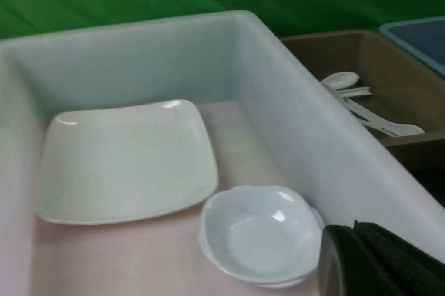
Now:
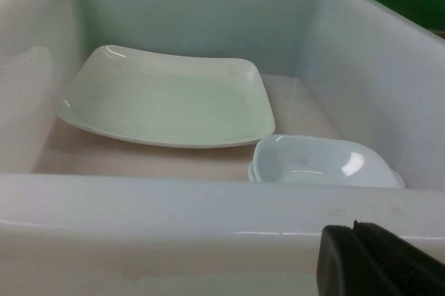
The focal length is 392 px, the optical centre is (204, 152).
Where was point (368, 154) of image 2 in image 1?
[292, 196]
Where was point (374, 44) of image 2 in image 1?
[285, 91]
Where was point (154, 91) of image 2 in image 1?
[111, 155]
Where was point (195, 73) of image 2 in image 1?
[145, 122]
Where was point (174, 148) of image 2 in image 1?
[139, 217]
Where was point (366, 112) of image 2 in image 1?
[289, 148]
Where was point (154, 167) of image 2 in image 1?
[125, 243]
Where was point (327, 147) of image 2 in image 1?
[260, 193]
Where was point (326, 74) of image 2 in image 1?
[256, 104]
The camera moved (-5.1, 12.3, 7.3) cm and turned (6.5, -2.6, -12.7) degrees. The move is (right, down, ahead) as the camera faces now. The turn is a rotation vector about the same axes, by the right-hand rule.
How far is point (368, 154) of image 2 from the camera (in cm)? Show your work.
Same point in image 1: (292, 196)
Lens distortion: small
Without the rotation = (292, 196) rotated by (-6.5, 2.6, 12.7) degrees = (296, 263)
Shift in y = 263 - 154 = 109 px
Pixels from centre = 263 - 152 = 111 px
Depth = (focal length * move down - pixels from centre * move ahead) / shift = (392 * 12.3 - 111 * 7.3) / 109 = (4821.6 - 810.3) / 109 = 4011.3 / 109 = 36.8 cm
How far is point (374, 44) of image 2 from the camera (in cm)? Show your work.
Same point in image 1: (285, 91)
Lens distortion: small
Without the rotation = (285, 91) rotated by (-6.5, 2.6, 12.7) degrees = (309, 156)
Shift in y = 156 - 44 = 112 px
Pixels from centre = 156 - 152 = 4 px
Depth = (focal length * move down - pixels from centre * move ahead) / shift = (392 * 12.3 - 4 * 7.3) / 112 = (4821.6 - 29.2) / 112 = 4792.4 / 112 = 42.8 cm
